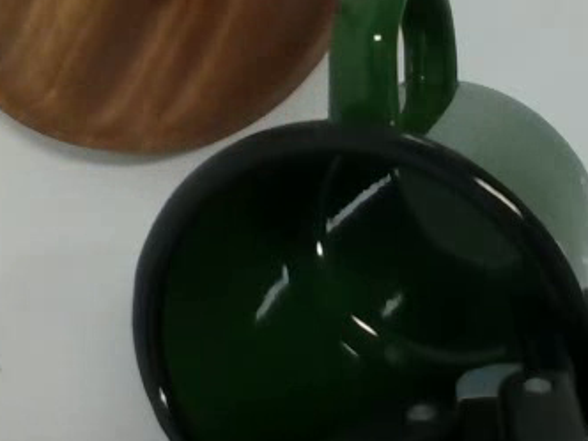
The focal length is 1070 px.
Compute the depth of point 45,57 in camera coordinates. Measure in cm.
36.3 centimeters.
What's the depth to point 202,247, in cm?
21.5 centimeters.
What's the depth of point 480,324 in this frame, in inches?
9.2 inches.
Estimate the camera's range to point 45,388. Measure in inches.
13.6 inches.
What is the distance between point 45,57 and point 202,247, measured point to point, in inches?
6.8 inches.
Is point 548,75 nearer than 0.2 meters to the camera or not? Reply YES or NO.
NO.
